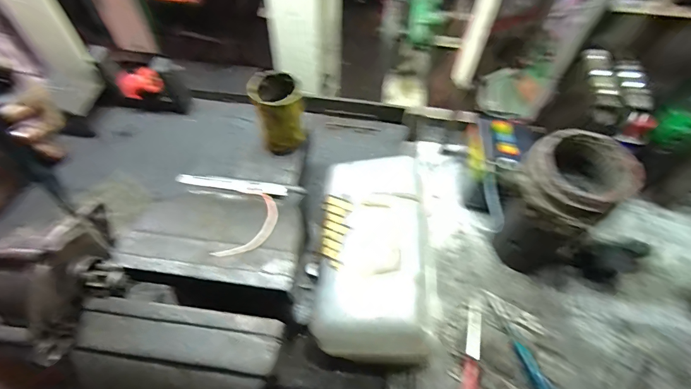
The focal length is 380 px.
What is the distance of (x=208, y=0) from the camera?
4.135 feet

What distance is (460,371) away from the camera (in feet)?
1.87

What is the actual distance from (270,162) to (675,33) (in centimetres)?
62.9

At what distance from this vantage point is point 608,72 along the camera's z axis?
0.56m

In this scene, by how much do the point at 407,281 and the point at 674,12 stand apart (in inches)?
19.36

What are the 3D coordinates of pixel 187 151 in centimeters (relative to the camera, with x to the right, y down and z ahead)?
(-34.6, -9.5, 83.2)

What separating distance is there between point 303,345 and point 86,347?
1.068 ft

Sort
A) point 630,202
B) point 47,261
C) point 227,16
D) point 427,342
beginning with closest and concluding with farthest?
point 47,261 → point 427,342 → point 630,202 → point 227,16

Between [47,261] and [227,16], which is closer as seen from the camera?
[47,261]

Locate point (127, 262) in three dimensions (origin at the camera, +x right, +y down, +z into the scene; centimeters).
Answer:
(-22.8, 7.1, 39.7)

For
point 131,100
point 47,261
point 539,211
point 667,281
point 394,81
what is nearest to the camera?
point 47,261

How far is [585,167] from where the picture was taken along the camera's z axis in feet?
1.76

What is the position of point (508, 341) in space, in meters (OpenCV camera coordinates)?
(0.253, 0.228, 0.588)

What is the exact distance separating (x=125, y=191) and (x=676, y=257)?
1.02 meters

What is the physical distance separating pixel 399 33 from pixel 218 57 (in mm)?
932

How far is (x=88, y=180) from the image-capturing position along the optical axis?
31.88 inches

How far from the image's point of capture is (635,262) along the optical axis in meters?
0.68

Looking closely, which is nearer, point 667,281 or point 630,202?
point 667,281

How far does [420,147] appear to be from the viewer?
2.690 ft

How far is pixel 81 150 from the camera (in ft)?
2.66

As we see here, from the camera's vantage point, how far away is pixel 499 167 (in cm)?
61.1

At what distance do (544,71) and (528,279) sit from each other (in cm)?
36.3
